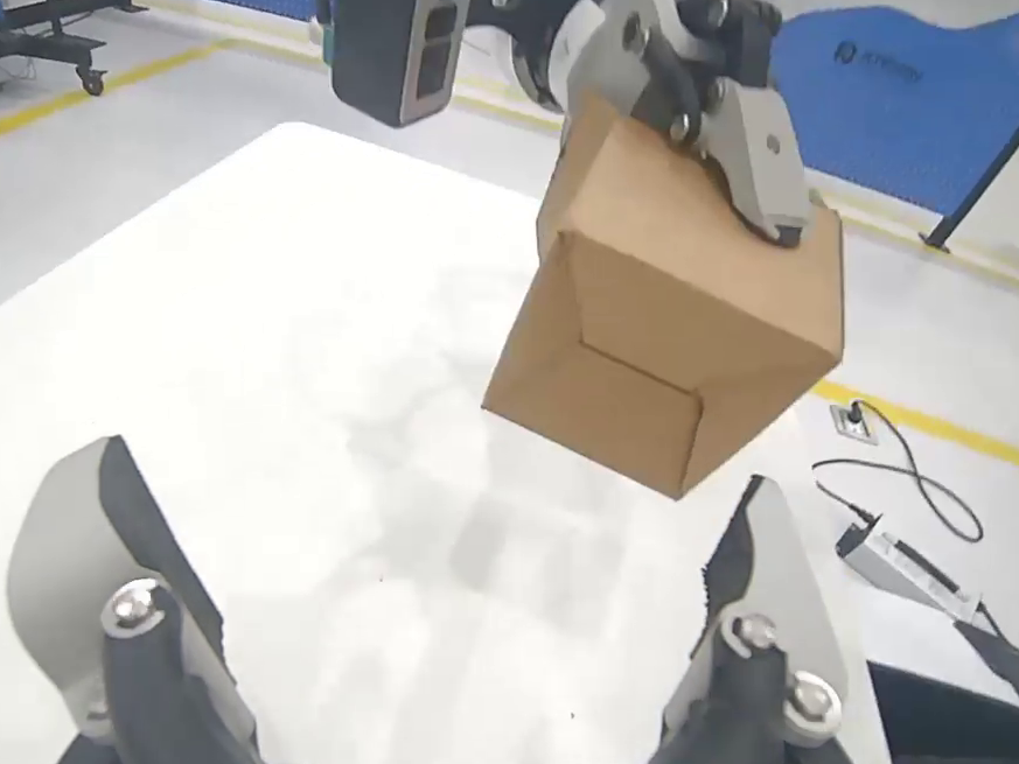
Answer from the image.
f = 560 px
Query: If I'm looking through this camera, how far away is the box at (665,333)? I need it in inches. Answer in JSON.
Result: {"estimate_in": 6.1}
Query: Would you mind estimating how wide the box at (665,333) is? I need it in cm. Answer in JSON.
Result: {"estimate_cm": 8.1}
